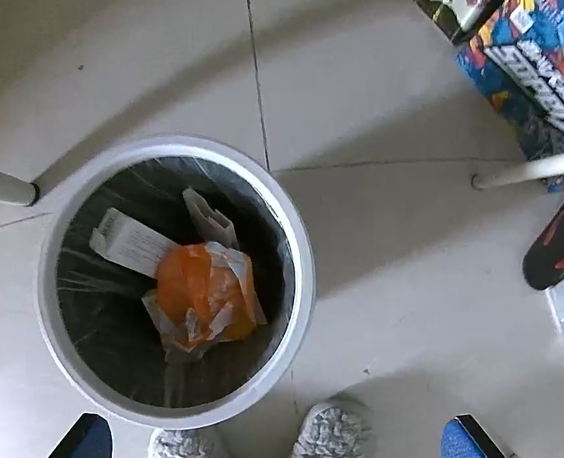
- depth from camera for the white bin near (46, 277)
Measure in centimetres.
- 33.2 cm
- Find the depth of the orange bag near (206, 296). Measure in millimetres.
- 391 mm
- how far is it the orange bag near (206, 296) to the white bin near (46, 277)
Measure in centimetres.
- 15.9 cm
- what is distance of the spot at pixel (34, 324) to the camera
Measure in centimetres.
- 58.7 cm
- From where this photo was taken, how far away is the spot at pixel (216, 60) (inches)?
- 24.5 in
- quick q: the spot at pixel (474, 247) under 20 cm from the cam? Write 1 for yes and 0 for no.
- 0
